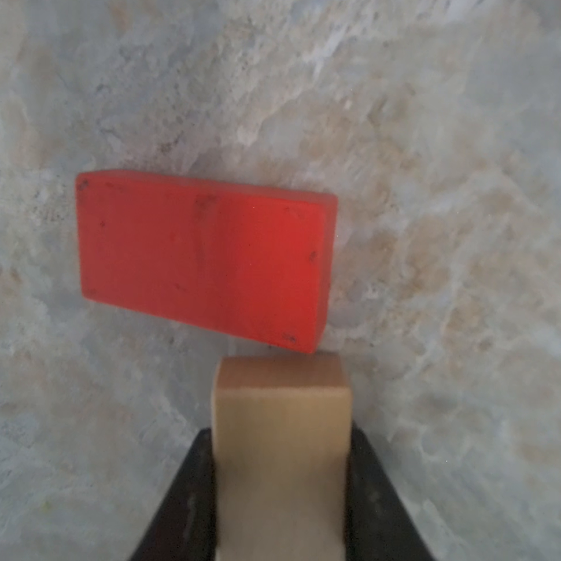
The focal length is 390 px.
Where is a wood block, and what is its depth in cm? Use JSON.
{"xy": [284, 398], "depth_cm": 7.9}
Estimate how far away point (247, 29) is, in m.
0.09
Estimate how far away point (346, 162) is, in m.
0.09
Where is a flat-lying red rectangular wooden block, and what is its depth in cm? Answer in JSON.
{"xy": [215, 255], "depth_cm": 8.3}
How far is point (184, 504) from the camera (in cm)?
6.9
